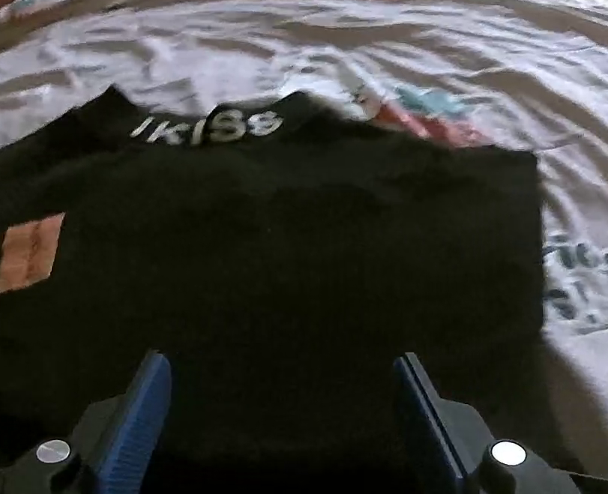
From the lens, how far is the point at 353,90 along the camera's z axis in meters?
0.306

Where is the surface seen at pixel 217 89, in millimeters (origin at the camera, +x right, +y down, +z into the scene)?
(-63, -116, 321)

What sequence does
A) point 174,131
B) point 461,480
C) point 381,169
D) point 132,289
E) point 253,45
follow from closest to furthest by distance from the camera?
point 461,480, point 132,289, point 381,169, point 174,131, point 253,45

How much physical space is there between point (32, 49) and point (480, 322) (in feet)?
1.743

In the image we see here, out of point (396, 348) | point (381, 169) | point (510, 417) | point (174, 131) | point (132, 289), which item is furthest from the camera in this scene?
point (174, 131)

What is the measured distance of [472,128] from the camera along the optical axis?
0.267 m

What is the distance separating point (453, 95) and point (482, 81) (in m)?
0.032

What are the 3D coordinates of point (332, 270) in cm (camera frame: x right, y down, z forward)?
(1.2, 1.0, 19.3)

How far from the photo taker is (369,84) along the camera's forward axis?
0.306 m

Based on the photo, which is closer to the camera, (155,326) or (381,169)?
(155,326)

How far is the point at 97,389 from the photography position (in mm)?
155

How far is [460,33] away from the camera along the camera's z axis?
0.348 metres

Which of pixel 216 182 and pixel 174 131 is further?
pixel 174 131

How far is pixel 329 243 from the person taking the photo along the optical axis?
0.665 ft

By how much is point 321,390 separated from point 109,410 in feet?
0.286

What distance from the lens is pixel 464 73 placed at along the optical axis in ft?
1.013

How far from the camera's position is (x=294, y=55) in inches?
13.97

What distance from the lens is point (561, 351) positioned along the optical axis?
15.7 cm

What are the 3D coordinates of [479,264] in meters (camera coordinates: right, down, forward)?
(0.073, 0.007, 0.181)

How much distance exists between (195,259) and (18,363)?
0.092m

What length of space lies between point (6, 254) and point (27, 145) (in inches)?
4.15

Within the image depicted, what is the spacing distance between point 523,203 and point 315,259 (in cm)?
10.2

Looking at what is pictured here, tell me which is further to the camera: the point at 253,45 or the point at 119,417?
the point at 253,45
